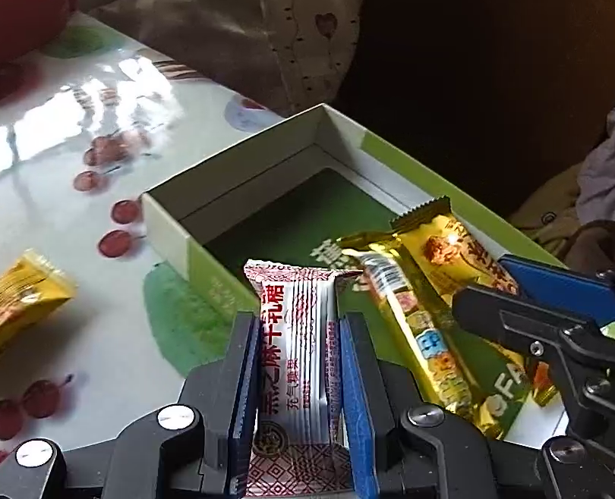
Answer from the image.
distance from camera to pixel (215,124) (centimeters)? -> 32.8 centimetres.
How far do you reckon pixel (605,400) is from pixel (215,124) (centimeters)? -> 30.2 centimetres.
I need to know which is nearer the camera, pixel (334,47) or pixel (605,400). -> Pixel (605,400).
What's the z-distance of pixel (278,443) from the camera (centimeters)? -> 10.5 centimetres.
How much deeper does pixel (580,4) sit in the image than pixel (17,369) (centimeters)? -> 48.5 centimetres.
